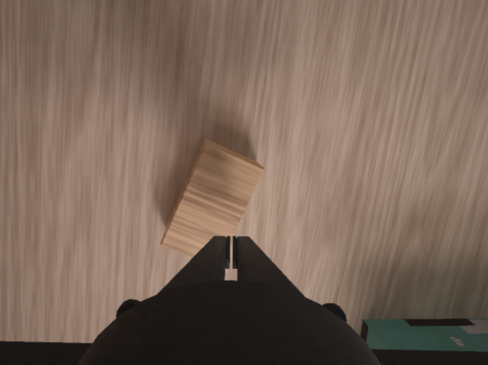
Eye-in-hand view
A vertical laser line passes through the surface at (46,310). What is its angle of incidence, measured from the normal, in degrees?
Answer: roughly 0°
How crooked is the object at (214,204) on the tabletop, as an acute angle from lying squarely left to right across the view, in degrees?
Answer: roughly 65°
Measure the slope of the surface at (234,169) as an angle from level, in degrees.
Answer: roughly 0°
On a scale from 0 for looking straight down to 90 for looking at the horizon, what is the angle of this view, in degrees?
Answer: roughly 15°
